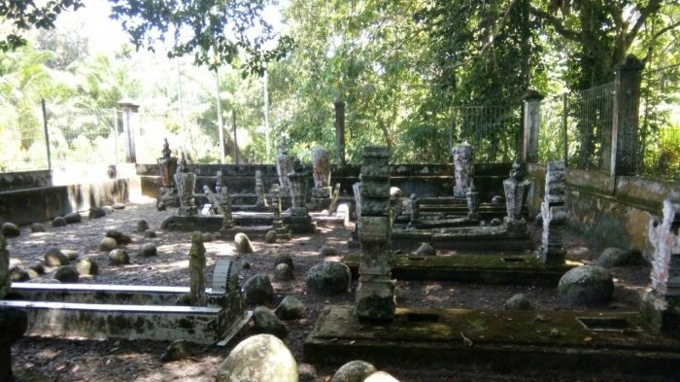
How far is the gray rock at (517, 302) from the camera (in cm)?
500.4
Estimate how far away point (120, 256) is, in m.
7.328
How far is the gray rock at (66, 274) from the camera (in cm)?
619.5
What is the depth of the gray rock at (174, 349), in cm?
398.4
